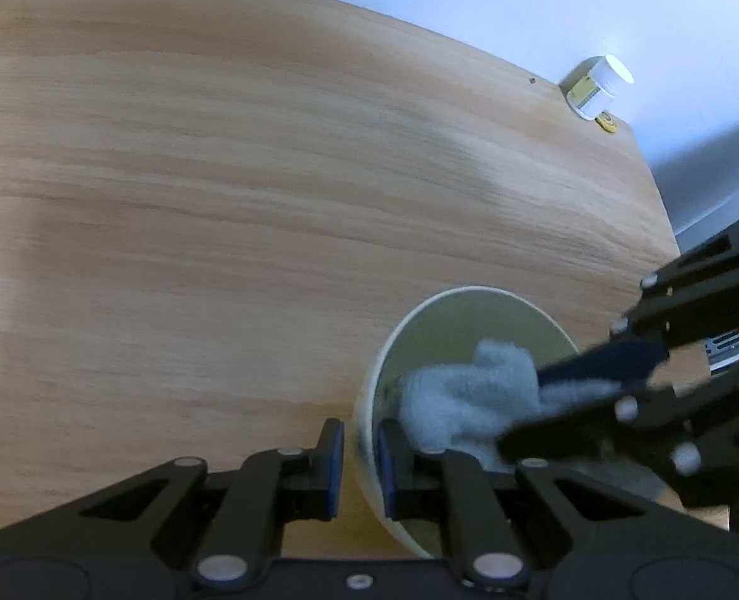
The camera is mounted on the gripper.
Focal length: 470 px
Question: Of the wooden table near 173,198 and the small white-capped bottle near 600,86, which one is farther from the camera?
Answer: small white-capped bottle

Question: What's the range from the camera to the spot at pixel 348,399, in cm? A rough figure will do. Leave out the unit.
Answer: 23

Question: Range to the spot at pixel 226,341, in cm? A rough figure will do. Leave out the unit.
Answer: 22

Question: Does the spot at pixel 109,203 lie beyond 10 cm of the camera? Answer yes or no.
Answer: Yes

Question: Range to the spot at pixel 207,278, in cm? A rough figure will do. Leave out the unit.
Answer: 22

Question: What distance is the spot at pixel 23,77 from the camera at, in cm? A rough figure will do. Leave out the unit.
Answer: 22

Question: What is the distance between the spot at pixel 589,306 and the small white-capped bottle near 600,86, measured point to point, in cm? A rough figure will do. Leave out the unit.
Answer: 25

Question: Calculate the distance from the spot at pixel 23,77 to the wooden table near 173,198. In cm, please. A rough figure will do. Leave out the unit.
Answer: 15

